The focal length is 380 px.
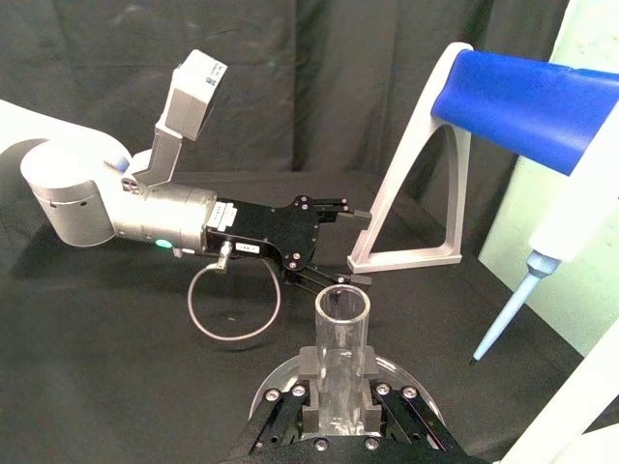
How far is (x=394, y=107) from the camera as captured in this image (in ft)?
2.52

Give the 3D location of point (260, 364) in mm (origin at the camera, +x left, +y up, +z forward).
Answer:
(45, -124, 355)

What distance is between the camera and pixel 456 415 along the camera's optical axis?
0.33 meters

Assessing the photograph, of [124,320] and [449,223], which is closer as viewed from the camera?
[124,320]

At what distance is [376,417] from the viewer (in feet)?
0.43

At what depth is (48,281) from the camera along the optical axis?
16.81 inches

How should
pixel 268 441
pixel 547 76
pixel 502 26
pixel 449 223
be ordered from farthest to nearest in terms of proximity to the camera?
1. pixel 502 26
2. pixel 449 223
3. pixel 547 76
4. pixel 268 441

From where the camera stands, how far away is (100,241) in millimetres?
349

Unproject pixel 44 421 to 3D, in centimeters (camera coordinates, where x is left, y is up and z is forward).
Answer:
(20.3, -14.6, 29.1)

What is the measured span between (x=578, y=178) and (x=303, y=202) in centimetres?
21.9

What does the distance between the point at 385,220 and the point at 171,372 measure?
41.7cm

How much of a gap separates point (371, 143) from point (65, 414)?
68.7cm

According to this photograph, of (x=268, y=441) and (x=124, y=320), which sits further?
(x=124, y=320)

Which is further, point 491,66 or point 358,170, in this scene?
point 358,170

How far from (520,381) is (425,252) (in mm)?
209

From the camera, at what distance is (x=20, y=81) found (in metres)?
0.64

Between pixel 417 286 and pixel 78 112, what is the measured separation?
646 mm

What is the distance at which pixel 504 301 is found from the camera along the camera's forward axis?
18.86 inches

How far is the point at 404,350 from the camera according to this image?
1.299 ft

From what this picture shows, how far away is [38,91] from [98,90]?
0.10 metres

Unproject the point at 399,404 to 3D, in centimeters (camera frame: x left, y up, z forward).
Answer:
(-3.1, -5.8, 12.8)

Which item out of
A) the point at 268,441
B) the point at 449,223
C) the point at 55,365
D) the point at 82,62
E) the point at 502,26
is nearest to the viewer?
the point at 268,441

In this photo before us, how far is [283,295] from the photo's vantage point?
445 millimetres
